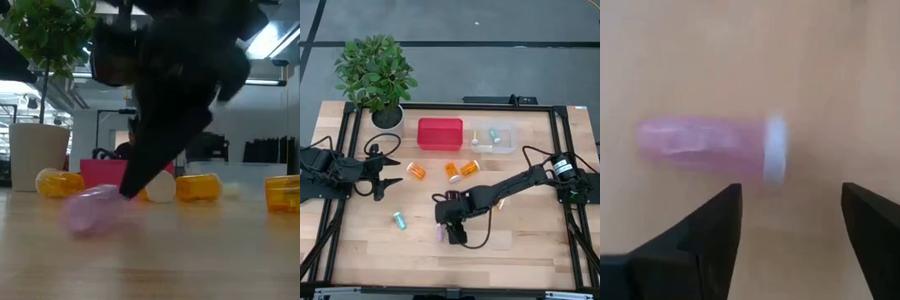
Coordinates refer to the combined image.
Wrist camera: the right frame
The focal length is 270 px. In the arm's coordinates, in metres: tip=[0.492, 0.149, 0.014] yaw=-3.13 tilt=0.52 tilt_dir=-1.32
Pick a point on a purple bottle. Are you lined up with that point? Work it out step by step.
Purple bottle: at (710, 147)
Going straight down, the gripper lands at: (794, 195)
Gap right in the picture ≈ -0.042 m
Gap up in the picture ≈ 0.023 m
Picture right, in the arm's axes = (cos(yaw), sin(yaw)) = (cos(-3.13), sin(-3.13)) = (-1.000, -0.012)
Picture up, in the arm's axes = (-sin(yaw), cos(yaw)) = (0.012, -1.000)
Move = gap right * picture right + gap up * picture up = -0.042 * (-1.000, -0.012) + 0.023 * (0.012, -1.000) = (0.042, -0.022) m
Target = tip + move = (0.492, 0.149) + (0.042, -0.022) = (0.534, 0.127) m
Distance to move = sqrt(0.042^2 + (-0.022)^2) = 0.047 m
Lined up (within 0.02 m)? 0.047 >= 0.02, so no
